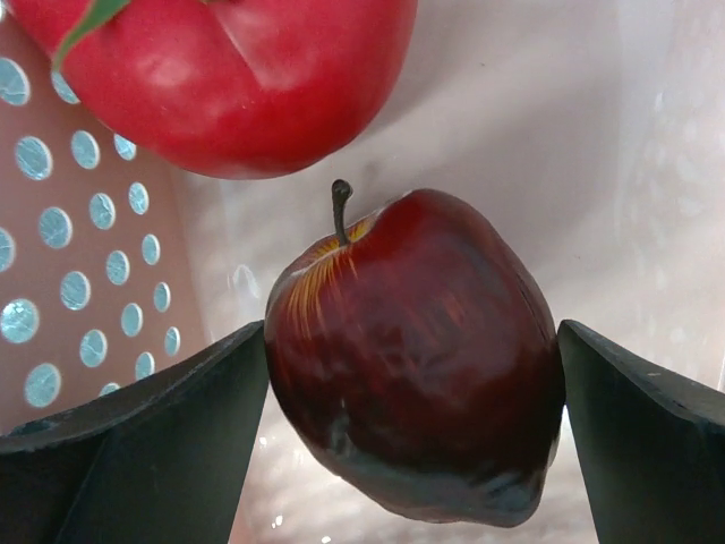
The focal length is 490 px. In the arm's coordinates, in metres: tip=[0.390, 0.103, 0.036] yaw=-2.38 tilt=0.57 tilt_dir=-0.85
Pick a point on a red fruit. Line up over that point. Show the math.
Red fruit: pixel (414, 350)
Where the gripper would land: (413, 334)
Offset right in the picture ~ 0.000 m
Offset up in the picture ~ 0.014 m (measured parallel to the ground, though from here the point appears below the landing spot)
Picture right, in the arm's axes = (cos(yaw), sin(yaw)) = (cos(-2.38), sin(-2.38)) = (-0.724, -0.690)
Picture up, in the arm's axes = (-sin(yaw), cos(yaw)) = (0.690, -0.724)
Move = offset right * picture right + offset up * picture up = 0.000 * (-0.724, -0.690) + 0.014 * (0.690, -0.724) = (0.010, -0.010) m
Goal = tip + move = (0.390, 0.103) + (0.010, -0.010) = (0.400, 0.093) m
Length of the move = sqrt(0.010**2 + (-0.010)**2) = 0.014 m
Lined up to begin with (within 0.02 m)? 0.014 < 0.02, so yes
